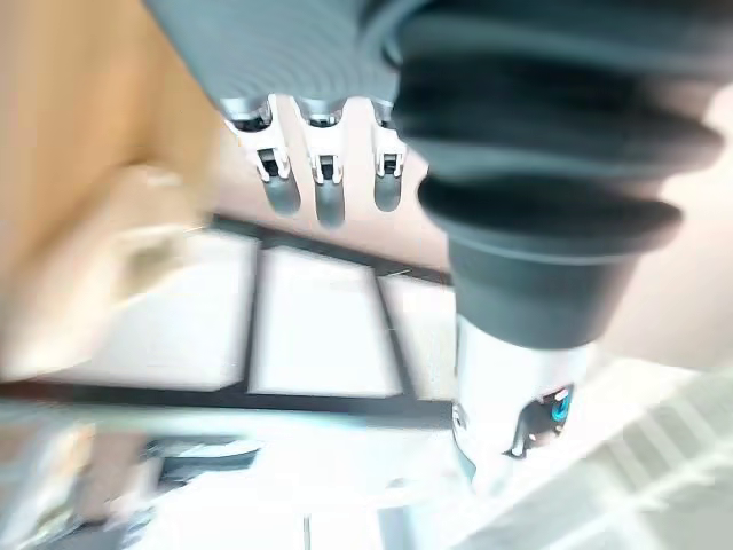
Operator: What distance is the surface at (488, 338) from the camera at in centimetres?
Robot: 7.6 centimeters
Operator: What's the range from the camera to the surface at (538, 338) in centimetres?
Robot: 7.2 centimeters
Operator: Along the viewing direction, how far away is the surface at (497, 89) in centimetres?
Robot: 4.5 centimeters
Operator: farther from camera: the surface at (597, 317) or the surface at (414, 175)?
Robot: The surface at (414, 175)
Operator: Could you check if the surface at (465, 275) is closer to the camera than 10 centimeters? Reply YES or NO.
Robot: YES
Operator: distance from the surface at (180, 40) to the surface at (597, 317) in centimetres?
Robot: 9.8 centimeters
